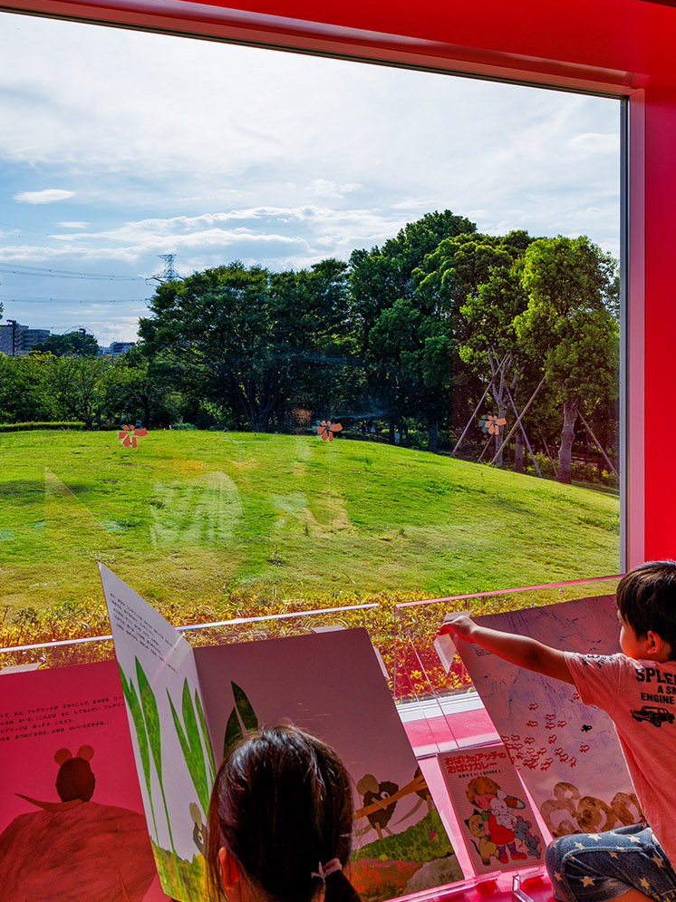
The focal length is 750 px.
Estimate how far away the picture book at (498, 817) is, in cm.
202.3
